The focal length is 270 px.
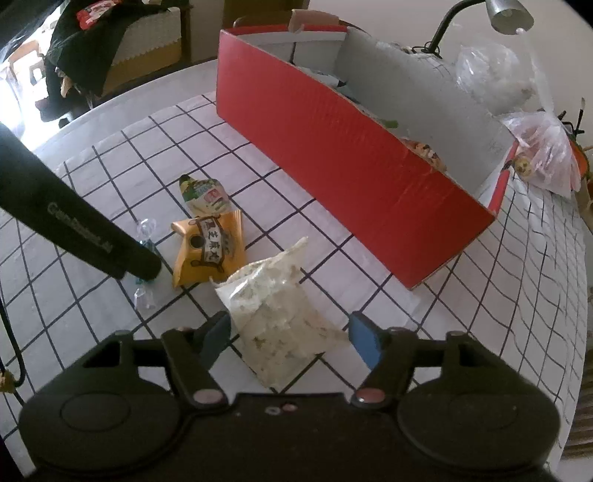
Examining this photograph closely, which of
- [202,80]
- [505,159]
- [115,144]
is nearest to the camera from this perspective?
[505,159]

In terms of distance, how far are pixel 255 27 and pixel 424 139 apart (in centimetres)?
25.8

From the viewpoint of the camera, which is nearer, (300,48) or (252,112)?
(252,112)

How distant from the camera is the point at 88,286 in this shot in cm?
16.9

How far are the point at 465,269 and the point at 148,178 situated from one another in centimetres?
32.9

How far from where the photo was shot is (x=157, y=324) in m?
0.170

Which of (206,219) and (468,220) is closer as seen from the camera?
(468,220)

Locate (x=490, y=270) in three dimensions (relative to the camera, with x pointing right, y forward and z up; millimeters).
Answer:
(228, 256, -21)

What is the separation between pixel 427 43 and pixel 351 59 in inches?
29.14

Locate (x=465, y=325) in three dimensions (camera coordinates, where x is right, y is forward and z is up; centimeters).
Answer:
(16.3, 21.5, -6.9)

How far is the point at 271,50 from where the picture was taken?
25.9 cm

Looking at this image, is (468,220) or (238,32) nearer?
(468,220)

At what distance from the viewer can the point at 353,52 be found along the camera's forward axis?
12.37 inches

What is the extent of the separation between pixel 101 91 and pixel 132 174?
5.275ft

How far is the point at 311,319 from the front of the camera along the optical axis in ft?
0.462

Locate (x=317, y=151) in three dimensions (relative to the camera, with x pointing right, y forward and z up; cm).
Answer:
(2.1, 20.8, 7.9)

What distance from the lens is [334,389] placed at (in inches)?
6.75

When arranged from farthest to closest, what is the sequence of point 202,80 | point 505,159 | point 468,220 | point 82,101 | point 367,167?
point 82,101 → point 202,80 → point 505,159 → point 367,167 → point 468,220

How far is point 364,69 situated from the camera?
1.061ft

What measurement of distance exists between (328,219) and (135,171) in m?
0.192

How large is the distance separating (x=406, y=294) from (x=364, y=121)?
14.4cm

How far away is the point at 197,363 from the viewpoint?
0.231ft

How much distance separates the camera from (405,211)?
0.176 meters
